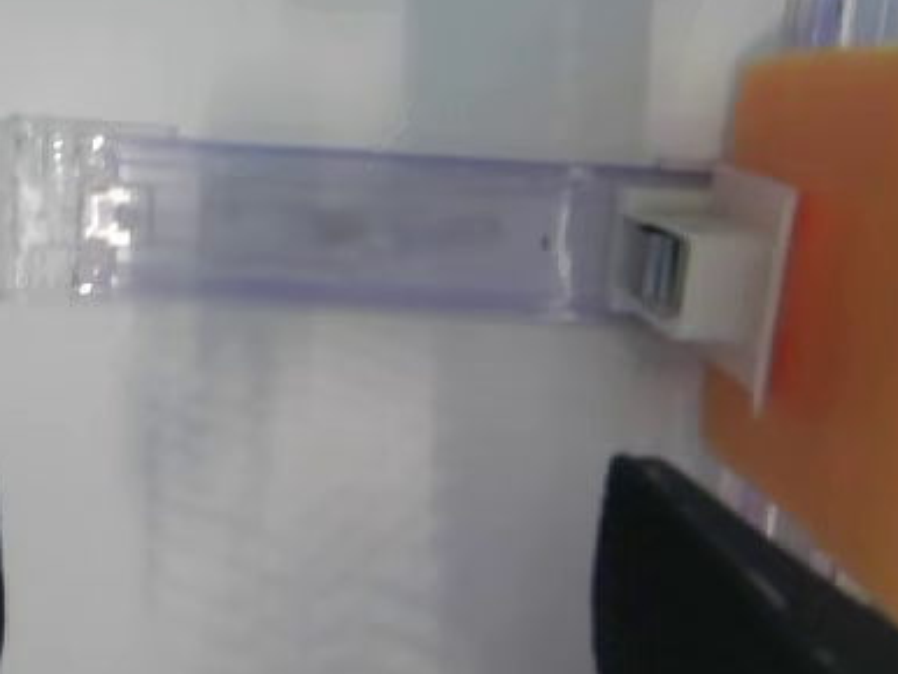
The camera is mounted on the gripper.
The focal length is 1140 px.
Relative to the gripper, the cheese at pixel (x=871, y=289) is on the right.
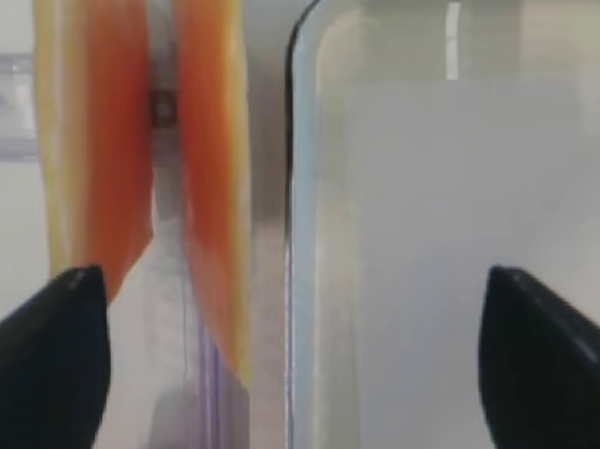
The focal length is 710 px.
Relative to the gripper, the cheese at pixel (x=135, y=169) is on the left.
